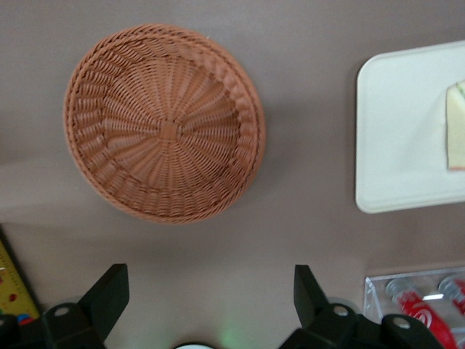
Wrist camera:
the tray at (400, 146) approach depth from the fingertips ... 32.0 cm.
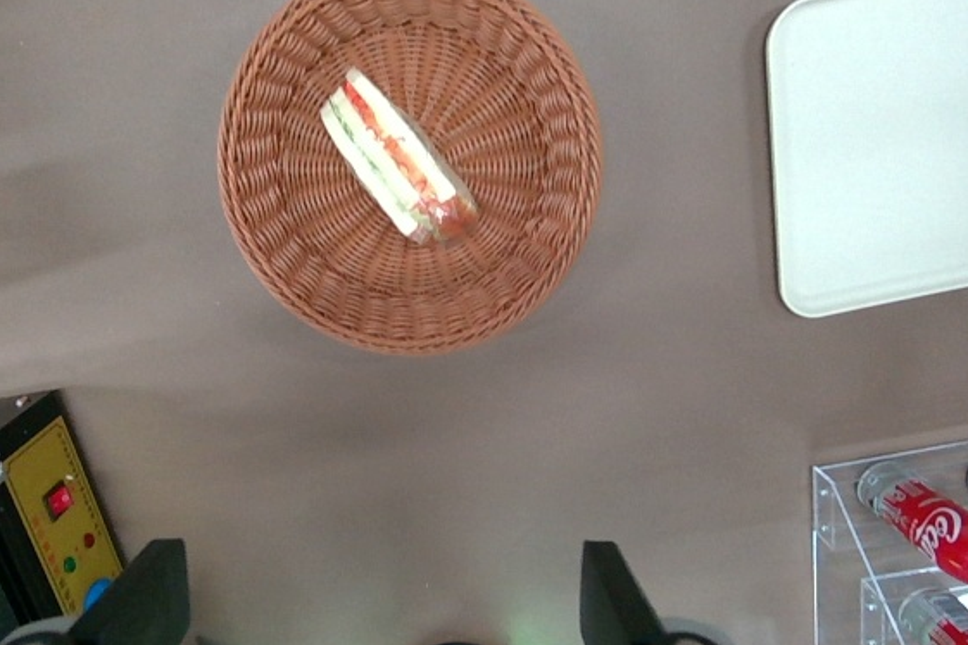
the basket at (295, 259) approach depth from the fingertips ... 40.9 cm.
